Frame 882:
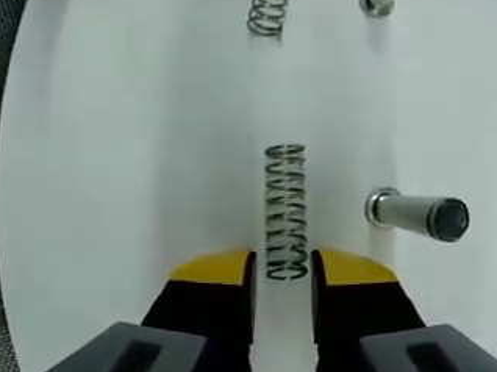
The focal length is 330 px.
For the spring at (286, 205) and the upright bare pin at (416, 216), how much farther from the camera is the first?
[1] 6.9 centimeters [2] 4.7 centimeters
2
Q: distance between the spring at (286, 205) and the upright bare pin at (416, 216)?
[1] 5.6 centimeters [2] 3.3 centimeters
1
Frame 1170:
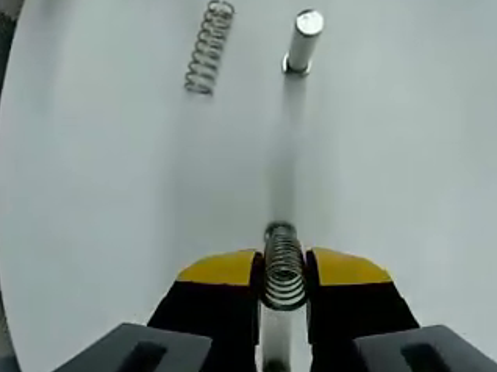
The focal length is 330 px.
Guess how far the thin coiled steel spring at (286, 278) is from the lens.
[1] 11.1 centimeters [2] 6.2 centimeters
1
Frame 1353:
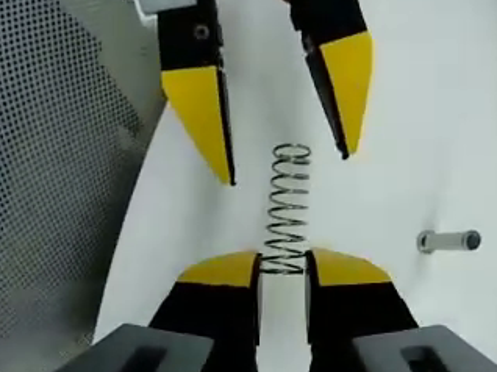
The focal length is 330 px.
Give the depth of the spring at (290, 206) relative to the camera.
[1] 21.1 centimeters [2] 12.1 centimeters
1
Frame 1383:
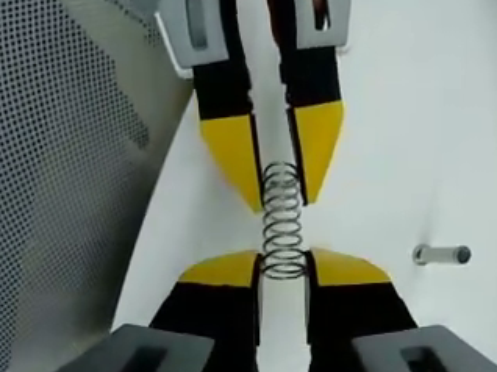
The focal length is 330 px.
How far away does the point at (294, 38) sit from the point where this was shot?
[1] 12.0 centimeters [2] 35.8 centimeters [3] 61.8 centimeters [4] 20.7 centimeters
1
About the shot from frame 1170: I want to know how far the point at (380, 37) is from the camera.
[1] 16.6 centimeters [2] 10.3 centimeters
1
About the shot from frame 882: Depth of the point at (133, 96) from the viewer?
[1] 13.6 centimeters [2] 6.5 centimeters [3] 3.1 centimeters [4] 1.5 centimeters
1
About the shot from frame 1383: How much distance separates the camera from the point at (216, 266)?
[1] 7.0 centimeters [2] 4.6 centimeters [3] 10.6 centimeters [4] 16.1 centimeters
3
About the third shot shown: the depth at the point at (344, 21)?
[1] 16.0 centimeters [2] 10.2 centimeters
2
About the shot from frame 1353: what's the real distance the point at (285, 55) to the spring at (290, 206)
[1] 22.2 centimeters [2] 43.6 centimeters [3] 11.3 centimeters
3
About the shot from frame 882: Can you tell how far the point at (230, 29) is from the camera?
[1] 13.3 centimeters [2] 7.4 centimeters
1
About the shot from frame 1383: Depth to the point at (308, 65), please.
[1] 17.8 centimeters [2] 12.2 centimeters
2
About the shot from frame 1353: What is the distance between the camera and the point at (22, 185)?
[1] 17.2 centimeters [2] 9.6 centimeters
1
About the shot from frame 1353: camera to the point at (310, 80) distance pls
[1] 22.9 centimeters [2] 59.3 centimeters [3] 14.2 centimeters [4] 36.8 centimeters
1
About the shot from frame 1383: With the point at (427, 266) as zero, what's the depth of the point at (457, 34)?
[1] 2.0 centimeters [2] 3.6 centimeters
2
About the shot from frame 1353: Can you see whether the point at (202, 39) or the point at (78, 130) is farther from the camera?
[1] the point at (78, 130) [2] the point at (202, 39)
1
